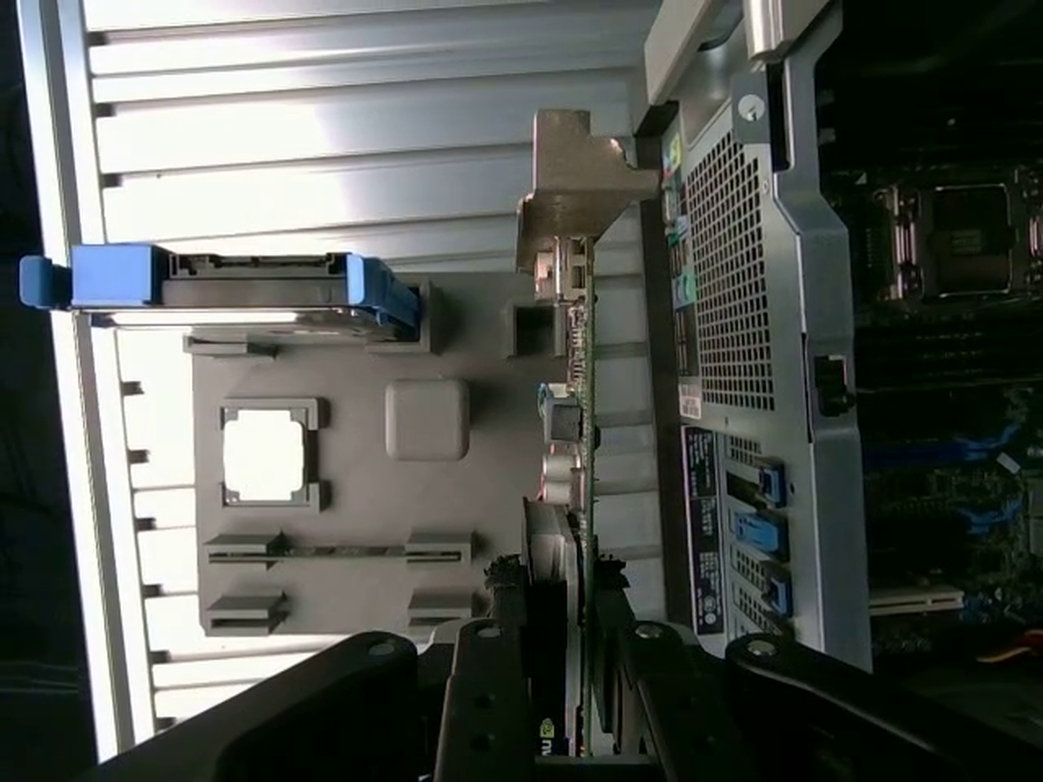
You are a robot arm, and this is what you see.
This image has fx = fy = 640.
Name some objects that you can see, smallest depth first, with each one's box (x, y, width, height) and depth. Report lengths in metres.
gray metal computer case: [662, 8, 208, 658], 0.235 m
black motherboard: [816, 0, 227, 661], 0.349 m

